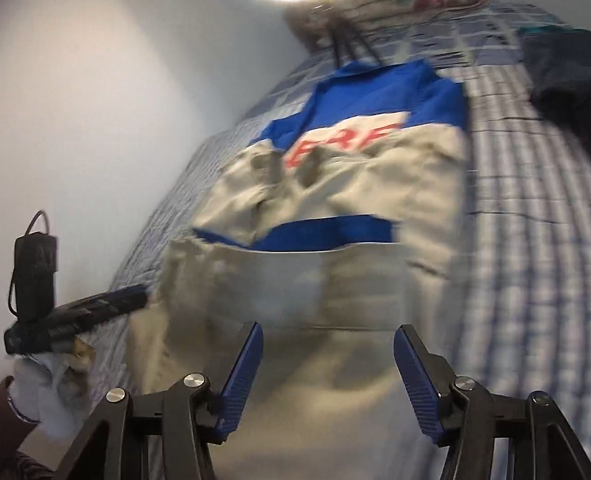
[request] pixel [482, 245] further than 8 cm from cam
a. No
b. Yes
[reply] b
[request] Estimate the distance between the camera and pixel [257, 210].
a. 28.8 cm
b. 218.8 cm
c. 111.3 cm
d. 56.6 cm
[reply] a
[request] Give me the range from the camera to pixel [506, 155].
a. 30.5 cm
b. 48.6 cm
c. 12.0 cm
d. 19.1 cm
[reply] d
[request] Let me know the depth of pixel [294, 134].
a. 201.1 cm
b. 68.1 cm
c. 117.0 cm
d. 39.6 cm
[reply] d
[request] How far off is pixel [520, 306] from whoever took this picture?
a. 7.4 cm
b. 12.4 cm
c. 4.4 cm
d. 20.8 cm
[reply] b
[request] what is distance of pixel [519, 69] to the camera
a. 13.7 cm
b. 25.8 cm
[reply] b
[request] What's the depth to pixel [156, 59]?
a. 27.4 cm
b. 51.0 cm
[reply] b
